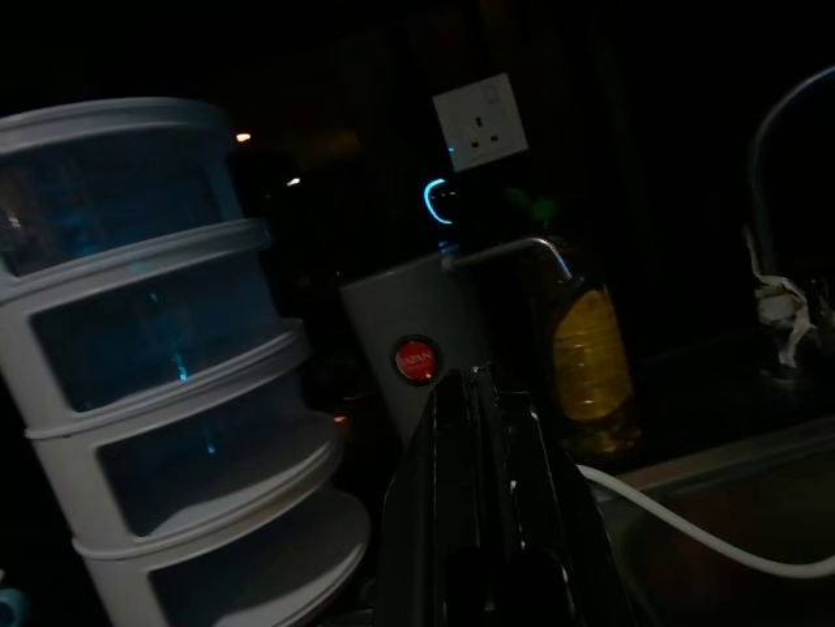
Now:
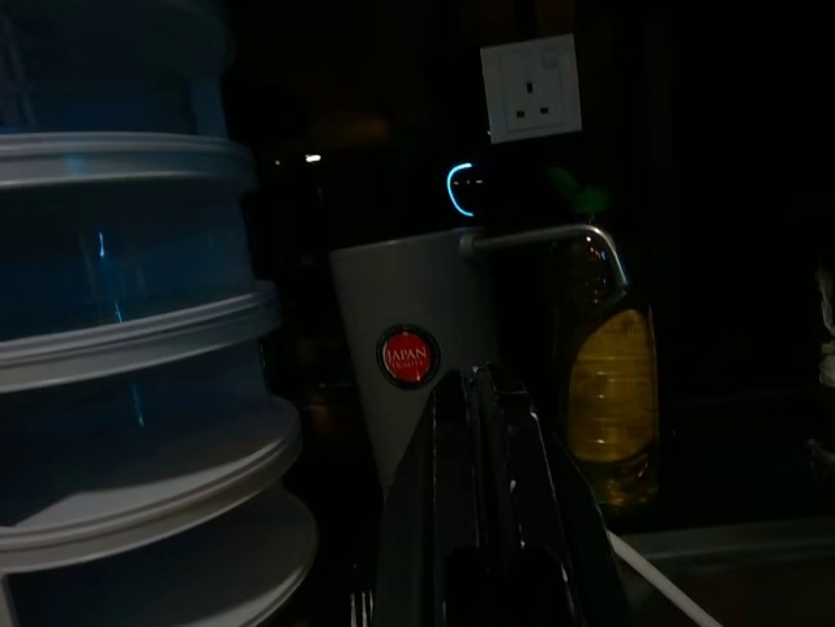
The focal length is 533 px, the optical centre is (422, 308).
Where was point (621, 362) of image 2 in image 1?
[592, 334]
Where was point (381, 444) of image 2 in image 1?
[408, 434]
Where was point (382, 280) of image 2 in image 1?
[386, 303]
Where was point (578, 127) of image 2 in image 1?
[525, 147]
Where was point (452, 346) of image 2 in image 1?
[449, 346]
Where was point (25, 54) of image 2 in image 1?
[88, 183]
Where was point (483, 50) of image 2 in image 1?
[434, 98]
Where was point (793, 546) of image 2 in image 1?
[755, 459]
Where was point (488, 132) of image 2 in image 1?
[451, 163]
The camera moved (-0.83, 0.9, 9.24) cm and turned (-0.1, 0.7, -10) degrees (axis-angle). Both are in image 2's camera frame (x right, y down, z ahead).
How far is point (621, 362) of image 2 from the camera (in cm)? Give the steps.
Same point in image 1: (592, 334)
Lens distortion: small
Without the rotation = (592, 334) rotated by (0.1, -0.7, 10) degrees = (578, 361)
Parallax in x = 578 - 621 = -43 px
Pixels from centre = 578 - 422 = 156 px
Depth = (focal length * move right - pixels from centre * move ahead) / parallax = (533 * (-0.83) - 156 * 9.24) / (-43) = (-442.39 - 1441.44) / (-43) = -1883.83 / (-43) = 43.8 cm
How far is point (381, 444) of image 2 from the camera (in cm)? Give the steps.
Same point in image 1: (408, 434)
Lens distortion: small
Without the rotation = (408, 434) rotated by (0.1, -0.7, 10) degrees = (380, 428)
Parallax in y = 428 - 444 = -16 px
Pixels from centre = 428 - 308 = 120 px
Depth = (focal length * move down - pixels from centre * move ahead) / parallax = (533 * 0.9 - 120 * 9.24) / (-16) = (479.7 - 1108.8) / (-16) = -629.1 / (-16) = 39.3 cm
